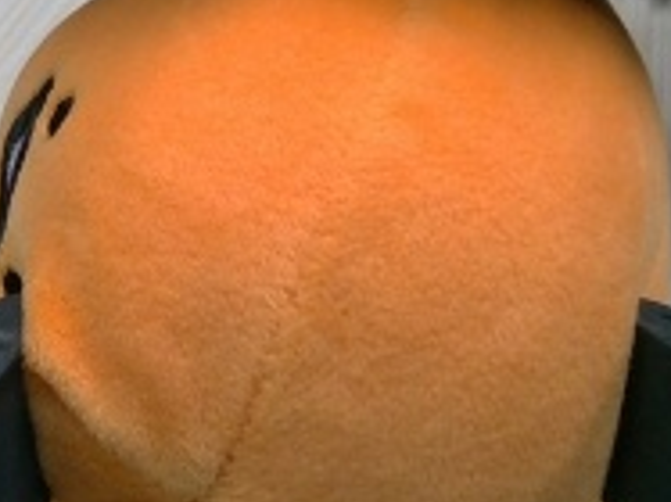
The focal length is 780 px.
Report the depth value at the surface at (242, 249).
6.8 cm.

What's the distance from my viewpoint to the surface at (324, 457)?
6.9 cm.

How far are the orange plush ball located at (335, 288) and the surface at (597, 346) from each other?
2.8 cm.

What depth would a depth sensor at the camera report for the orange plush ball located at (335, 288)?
6.7 cm.

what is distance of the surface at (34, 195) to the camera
7.9 cm.

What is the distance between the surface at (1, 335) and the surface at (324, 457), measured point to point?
3.6 cm.

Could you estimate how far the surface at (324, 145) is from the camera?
7.5 cm.

